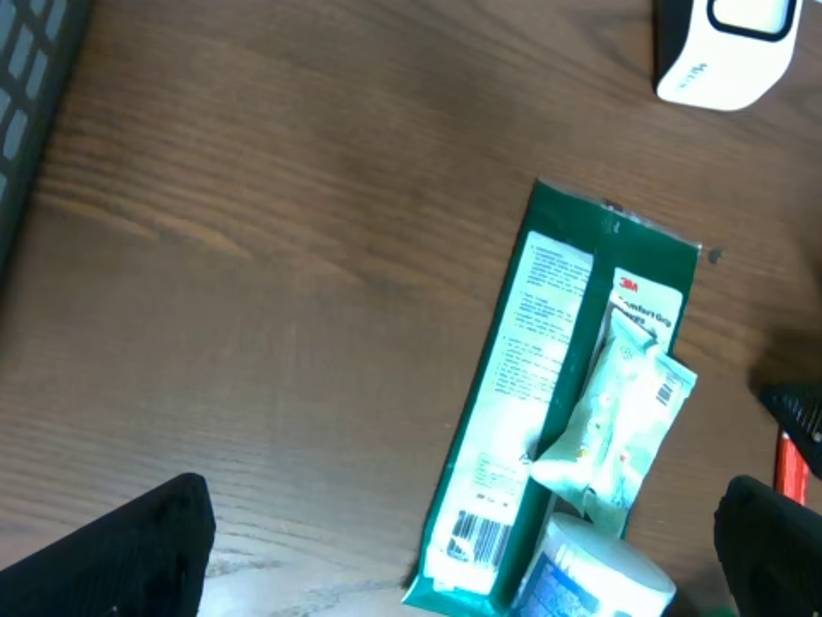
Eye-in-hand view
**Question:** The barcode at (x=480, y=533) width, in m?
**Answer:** 0.035 m

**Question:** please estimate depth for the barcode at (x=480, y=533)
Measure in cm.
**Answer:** That's 36.0 cm.

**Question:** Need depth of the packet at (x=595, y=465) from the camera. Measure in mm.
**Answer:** It's about 352 mm away.

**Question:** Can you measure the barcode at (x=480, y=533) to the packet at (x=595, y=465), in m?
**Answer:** 0.086 m

